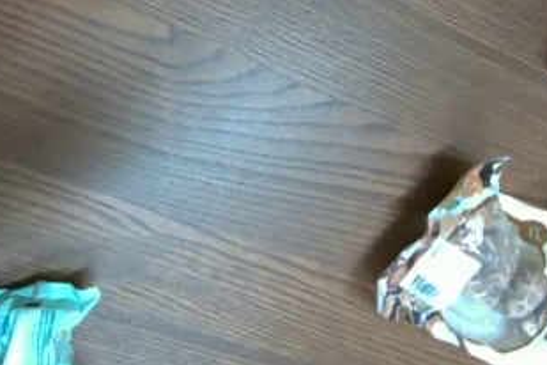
For the white label at (445, 270), the width is 1.5 inches.
The white label at (445, 270) appears at a camera distance of 15.9 inches.
